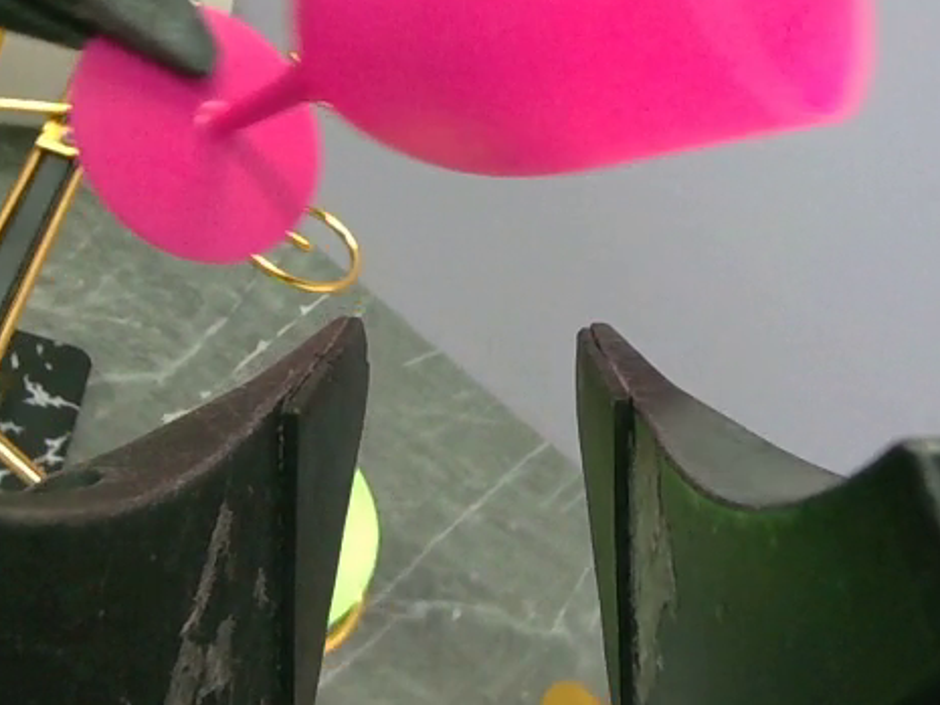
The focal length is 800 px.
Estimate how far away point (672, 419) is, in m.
0.094
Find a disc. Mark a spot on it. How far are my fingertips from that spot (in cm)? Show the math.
Where the fingertips would meet: at (485, 328), depth: about 14.9 cm
Disc: at (207, 194), depth: about 21.7 cm
Forward = object depth - fingertip depth = 21.7 - 14.9 = 6.8 cm
Right of the fingertips: about -7.8 cm
Down from the fingertips: about -2.9 cm
Distance = sqrt(forward^2 + right^2 + down^2) = sqrt(6.8^2 + (-7.8)^2 + (-2.9)^2) = 10.7 cm
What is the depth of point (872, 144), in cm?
63.9
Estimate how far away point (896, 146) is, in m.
0.634
